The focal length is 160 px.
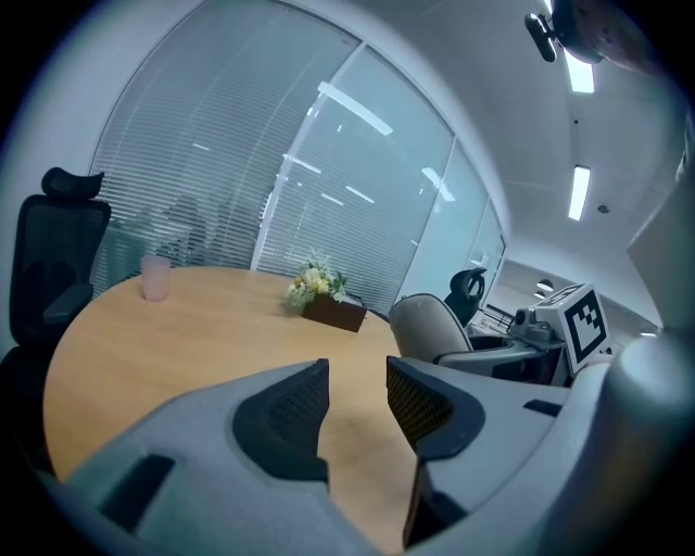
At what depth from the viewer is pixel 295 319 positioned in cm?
47.7

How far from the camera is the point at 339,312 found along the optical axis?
1.696 feet

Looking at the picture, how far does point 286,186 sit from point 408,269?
106.3 cm

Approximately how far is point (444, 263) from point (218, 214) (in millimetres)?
1845

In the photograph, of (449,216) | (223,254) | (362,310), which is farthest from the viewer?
(449,216)

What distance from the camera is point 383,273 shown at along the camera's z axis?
1.186 m

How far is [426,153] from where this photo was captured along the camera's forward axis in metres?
1.001

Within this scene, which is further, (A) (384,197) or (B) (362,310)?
(A) (384,197)

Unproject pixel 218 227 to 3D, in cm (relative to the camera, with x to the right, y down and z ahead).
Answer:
(-61.0, -23.4, 62.5)

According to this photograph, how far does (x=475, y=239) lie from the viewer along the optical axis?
1.778m

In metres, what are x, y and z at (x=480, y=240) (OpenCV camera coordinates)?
(1.792, -0.516, 1.888)

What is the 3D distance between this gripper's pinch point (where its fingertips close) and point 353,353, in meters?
0.348

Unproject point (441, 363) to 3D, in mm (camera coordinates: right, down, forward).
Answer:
(82, 77, 126)

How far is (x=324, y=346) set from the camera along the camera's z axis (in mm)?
404

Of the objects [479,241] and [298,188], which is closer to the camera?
[298,188]

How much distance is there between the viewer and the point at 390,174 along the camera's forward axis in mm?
934

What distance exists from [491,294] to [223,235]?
4.472 meters

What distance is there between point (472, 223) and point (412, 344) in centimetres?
215.3

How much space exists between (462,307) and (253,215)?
101.0 centimetres

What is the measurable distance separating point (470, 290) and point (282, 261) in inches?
37.43

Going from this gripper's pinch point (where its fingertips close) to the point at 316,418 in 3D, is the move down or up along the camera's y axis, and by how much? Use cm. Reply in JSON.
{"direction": "down", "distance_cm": 4.5}

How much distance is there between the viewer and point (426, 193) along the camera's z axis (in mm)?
1126

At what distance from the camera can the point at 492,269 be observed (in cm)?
261.1

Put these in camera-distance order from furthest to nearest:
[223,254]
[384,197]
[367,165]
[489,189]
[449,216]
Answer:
1. [489,189]
2. [449,216]
3. [384,197]
4. [367,165]
5. [223,254]

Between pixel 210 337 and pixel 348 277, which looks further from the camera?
pixel 348 277

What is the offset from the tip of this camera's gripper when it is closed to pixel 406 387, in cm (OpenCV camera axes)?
(2.4, 0.8, -3.0)

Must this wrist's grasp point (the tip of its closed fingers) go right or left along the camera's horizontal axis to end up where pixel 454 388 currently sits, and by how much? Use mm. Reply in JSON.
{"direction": "right", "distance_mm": 37}
